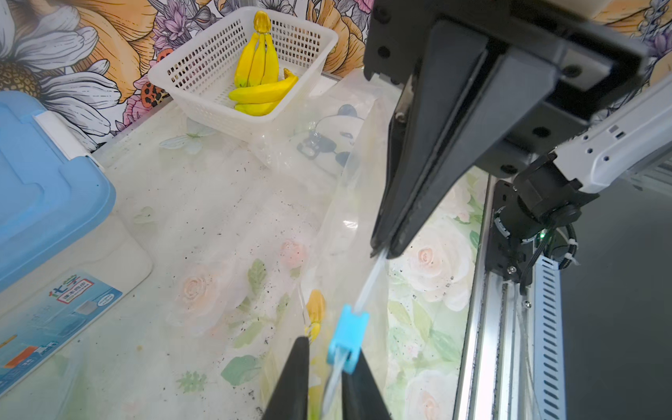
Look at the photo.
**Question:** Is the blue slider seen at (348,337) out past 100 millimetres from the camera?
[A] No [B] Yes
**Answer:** A

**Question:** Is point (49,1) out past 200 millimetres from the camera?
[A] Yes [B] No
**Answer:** A

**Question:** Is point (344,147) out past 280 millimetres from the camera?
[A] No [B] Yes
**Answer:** B

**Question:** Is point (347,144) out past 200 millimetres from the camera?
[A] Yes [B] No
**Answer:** A

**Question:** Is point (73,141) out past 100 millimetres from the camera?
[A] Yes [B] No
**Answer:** A

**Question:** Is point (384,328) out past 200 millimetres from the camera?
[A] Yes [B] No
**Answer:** A

